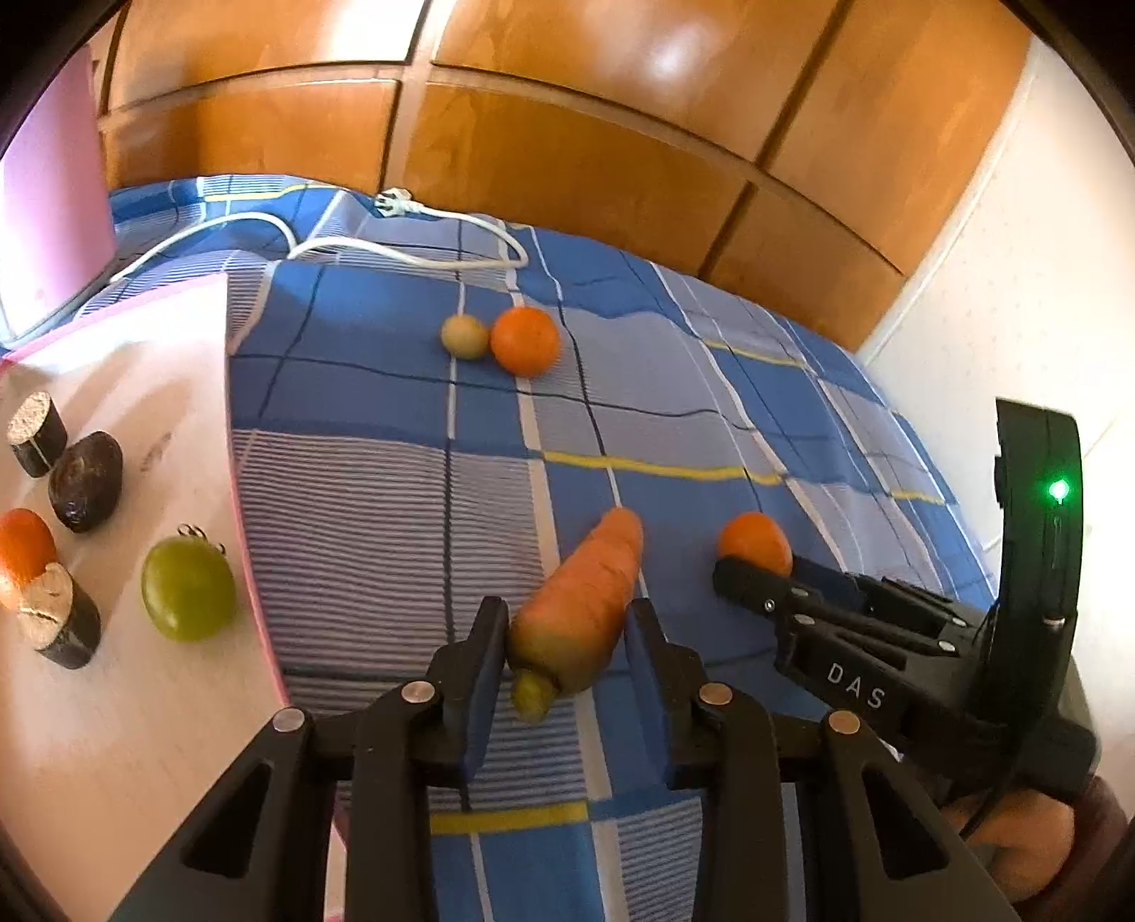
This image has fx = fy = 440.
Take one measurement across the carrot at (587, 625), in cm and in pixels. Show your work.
Actual span ≈ 2.6 cm
Edge pixels: (543, 585), (613, 648)
Apparent span = √((613 - 543)² + (648 - 585)²) = 94 px
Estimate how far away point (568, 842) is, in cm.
10.3
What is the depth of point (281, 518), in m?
0.141
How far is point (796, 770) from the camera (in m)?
0.061
